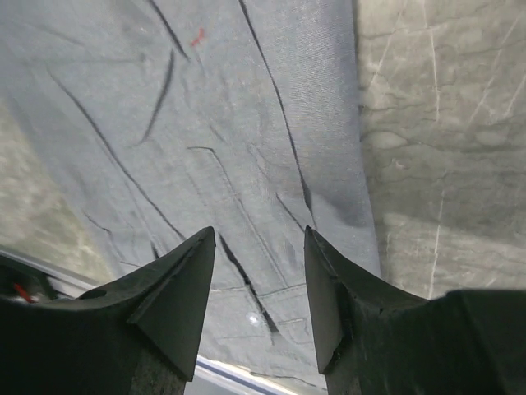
the grey cloth near (179, 117) forward offset from fingertips along the tool axis: 73mm
the grey cloth near (179, 117) horizontal offset from tool tip: left 48mm
